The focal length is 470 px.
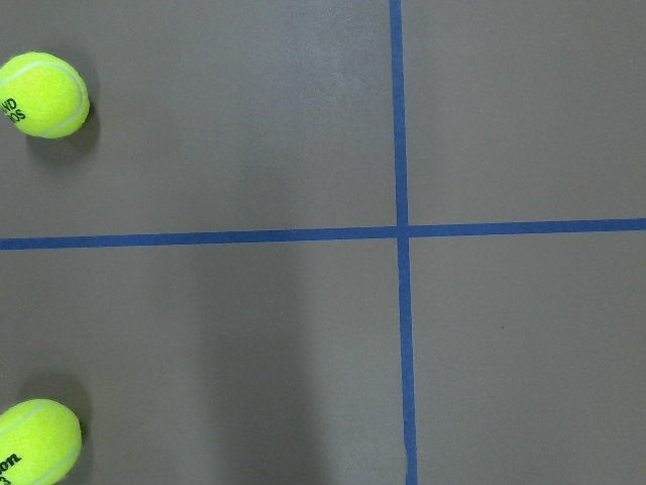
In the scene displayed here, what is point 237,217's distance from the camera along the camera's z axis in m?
0.41

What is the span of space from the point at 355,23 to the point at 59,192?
306 millimetres

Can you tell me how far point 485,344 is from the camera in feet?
1.30

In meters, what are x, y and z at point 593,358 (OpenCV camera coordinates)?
(0.228, 0.099, 0.393)

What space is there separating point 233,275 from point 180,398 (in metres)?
0.12

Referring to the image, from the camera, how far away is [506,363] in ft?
1.30

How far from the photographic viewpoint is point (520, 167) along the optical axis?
0.40 meters

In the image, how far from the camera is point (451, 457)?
0.39m

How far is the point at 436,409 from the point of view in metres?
0.40

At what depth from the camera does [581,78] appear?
1.327 ft

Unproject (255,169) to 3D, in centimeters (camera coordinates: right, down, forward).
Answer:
(-6.0, -6.3, 41.3)

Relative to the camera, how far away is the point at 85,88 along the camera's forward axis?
0.39 metres

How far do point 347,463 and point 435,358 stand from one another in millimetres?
117

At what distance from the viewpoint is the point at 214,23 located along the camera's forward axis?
42.1 cm

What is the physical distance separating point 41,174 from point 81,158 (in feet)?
0.13

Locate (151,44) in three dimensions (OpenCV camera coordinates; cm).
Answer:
(-15.5, -17.8, 42.2)

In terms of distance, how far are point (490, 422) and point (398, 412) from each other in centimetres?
7.8

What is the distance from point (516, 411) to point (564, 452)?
2.04 inches
